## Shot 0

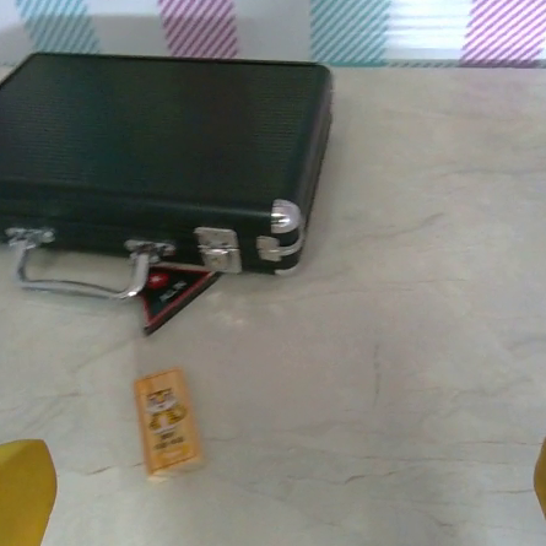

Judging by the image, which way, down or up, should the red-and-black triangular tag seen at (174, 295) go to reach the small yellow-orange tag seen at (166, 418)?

down

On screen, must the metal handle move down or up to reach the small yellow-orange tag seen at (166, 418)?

down

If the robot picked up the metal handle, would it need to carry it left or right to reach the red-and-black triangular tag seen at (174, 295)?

right

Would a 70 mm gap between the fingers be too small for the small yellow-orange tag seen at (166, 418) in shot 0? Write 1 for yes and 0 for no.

0

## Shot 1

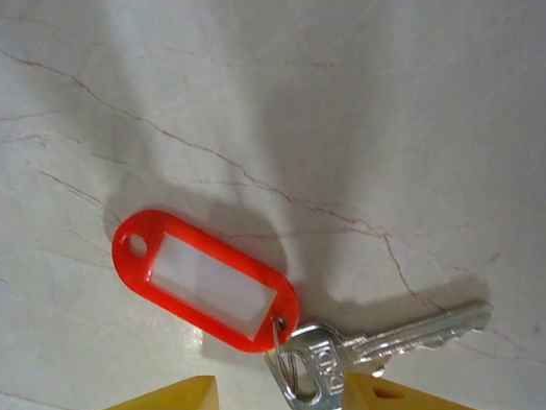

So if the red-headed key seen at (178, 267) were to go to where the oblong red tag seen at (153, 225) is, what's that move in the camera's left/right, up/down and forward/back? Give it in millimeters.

left by 5 mm; up by 10 mm; back by 3 mm

